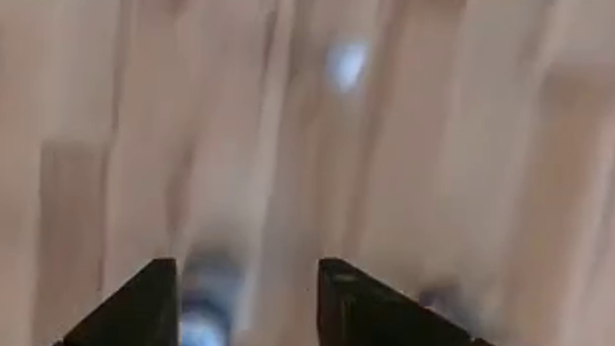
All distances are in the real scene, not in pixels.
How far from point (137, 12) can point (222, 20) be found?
0.154ft

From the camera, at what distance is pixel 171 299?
0.292ft

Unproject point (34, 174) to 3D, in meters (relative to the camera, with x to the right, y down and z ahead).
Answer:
(-0.157, 0.001, 0.349)

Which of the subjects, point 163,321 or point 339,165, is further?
point 339,165

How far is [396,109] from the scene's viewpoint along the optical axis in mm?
355

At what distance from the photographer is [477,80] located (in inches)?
13.98

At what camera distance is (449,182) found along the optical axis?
1.189 ft

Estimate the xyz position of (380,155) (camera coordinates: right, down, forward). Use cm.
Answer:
(3.7, -1.0, 35.8)

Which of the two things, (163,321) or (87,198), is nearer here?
(163,321)

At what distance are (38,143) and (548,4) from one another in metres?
0.282

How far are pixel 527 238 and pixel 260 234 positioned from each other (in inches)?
5.61

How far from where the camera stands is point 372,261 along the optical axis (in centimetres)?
36.6

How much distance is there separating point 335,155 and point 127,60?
0.125 m

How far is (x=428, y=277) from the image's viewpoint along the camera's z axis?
36.9 centimetres

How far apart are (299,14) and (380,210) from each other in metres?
0.115

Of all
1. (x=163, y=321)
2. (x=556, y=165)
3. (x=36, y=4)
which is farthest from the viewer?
(x=556, y=165)

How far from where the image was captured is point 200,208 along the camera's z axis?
1.172ft

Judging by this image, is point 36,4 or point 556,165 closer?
point 36,4

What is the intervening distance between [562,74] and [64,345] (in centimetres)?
33.4

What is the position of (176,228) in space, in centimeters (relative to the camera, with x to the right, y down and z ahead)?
(-7.5, 3.1, 35.8)

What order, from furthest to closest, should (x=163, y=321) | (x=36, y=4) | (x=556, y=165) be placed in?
(x=556, y=165) → (x=36, y=4) → (x=163, y=321)

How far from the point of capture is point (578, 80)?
35.8cm

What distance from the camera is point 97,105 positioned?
346 millimetres
